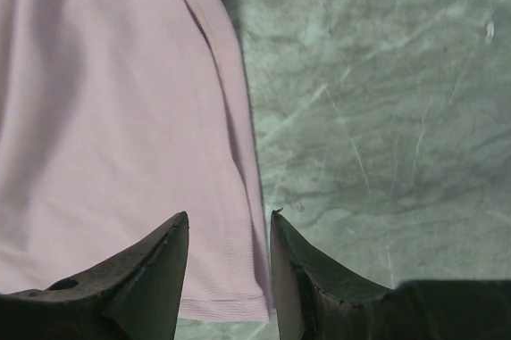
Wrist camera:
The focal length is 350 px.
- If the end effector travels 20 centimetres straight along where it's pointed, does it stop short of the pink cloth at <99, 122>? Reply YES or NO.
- NO.
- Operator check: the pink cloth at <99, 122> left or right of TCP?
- Left.
